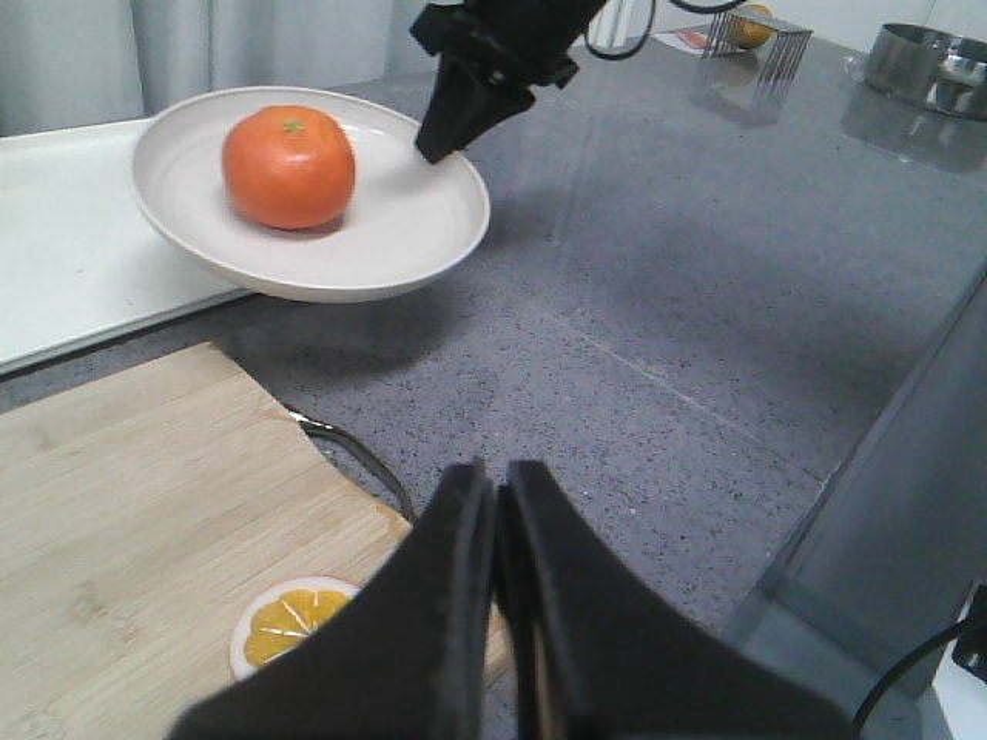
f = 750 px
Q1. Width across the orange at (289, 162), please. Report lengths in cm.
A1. 6.9cm

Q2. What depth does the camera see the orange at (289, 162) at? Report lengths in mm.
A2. 399mm

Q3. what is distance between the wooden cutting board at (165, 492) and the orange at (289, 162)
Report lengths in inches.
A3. 6.9in

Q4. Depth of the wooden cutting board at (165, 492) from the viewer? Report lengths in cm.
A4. 33.5cm

